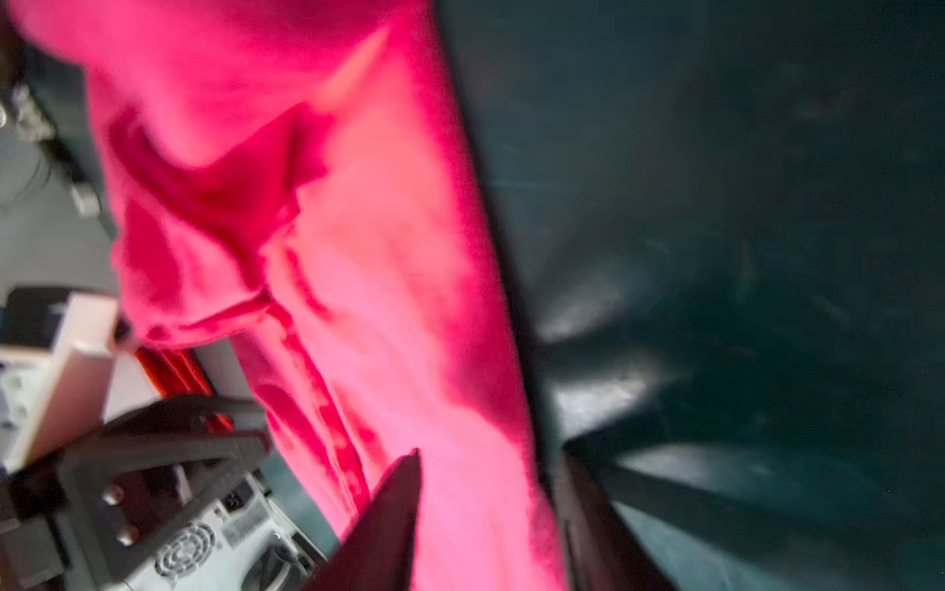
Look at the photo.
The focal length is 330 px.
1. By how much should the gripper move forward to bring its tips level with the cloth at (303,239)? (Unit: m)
around 0.049 m
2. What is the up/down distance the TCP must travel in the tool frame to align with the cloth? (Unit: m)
up 0.051 m
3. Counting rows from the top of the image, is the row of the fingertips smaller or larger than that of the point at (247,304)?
larger
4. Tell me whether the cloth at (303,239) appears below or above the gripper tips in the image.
above
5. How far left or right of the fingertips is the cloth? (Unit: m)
left 0.062 m
